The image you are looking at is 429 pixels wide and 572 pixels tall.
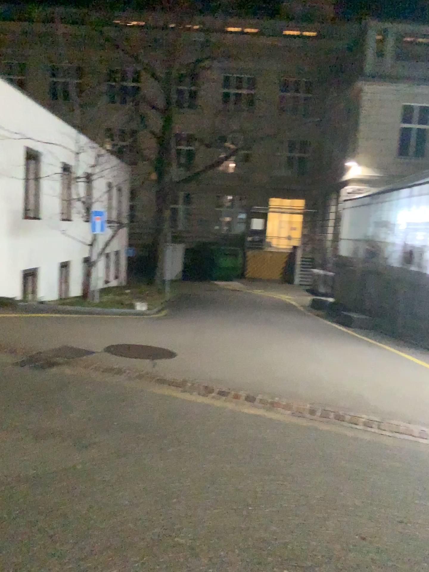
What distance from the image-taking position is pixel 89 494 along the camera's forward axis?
2908 mm

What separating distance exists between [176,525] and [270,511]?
60 centimetres

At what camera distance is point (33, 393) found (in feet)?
14.5

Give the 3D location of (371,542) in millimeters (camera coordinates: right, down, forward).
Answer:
(902, 1509, 2725)

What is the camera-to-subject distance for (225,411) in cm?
456

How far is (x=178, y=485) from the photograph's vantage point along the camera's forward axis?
312cm

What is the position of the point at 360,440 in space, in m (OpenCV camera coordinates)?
(1.28, 1.40, 4.16)

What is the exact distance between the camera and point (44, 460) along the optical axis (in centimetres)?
324

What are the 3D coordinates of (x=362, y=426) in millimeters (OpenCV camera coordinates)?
(1394, 1382, 4465)

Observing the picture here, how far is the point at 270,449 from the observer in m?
3.81

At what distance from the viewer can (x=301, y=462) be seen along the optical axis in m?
3.63

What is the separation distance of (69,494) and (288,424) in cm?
216

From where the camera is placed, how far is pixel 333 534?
9.08 feet

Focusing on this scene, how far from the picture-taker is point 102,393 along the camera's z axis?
15.3 ft
